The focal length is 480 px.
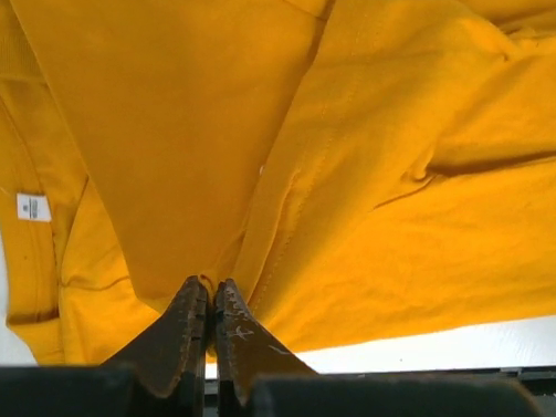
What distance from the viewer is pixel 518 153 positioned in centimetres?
27.0

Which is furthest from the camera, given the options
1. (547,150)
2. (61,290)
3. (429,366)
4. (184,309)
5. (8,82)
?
(429,366)

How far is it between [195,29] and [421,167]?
0.132m

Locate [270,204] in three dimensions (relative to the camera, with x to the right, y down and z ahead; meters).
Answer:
(-0.005, -0.002, 0.242)

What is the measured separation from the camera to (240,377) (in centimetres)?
7.1

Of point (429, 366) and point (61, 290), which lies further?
point (429, 366)

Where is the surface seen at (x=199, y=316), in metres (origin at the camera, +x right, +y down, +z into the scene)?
(-0.018, 0.024, 0.105)

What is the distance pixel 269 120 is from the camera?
23.4cm

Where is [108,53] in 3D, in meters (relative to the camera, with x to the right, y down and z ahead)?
(-0.076, -0.070, 0.207)

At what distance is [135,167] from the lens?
8.96 inches

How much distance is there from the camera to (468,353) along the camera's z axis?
329 millimetres

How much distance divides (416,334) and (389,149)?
133 millimetres

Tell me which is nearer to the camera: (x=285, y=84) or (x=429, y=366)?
(x=285, y=84)

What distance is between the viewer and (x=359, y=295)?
289mm

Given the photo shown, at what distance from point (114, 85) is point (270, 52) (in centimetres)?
7.3

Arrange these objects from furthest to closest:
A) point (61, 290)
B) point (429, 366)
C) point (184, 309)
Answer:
point (429, 366)
point (61, 290)
point (184, 309)

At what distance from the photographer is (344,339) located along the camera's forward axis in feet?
0.986

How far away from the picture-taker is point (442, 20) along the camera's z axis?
0.221 m

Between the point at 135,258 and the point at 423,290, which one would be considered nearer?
the point at 135,258

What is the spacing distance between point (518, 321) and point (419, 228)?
109 millimetres

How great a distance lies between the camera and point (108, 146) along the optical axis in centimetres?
22.1

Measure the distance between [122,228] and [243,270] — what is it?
0.067 m

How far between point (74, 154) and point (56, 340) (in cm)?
11.4
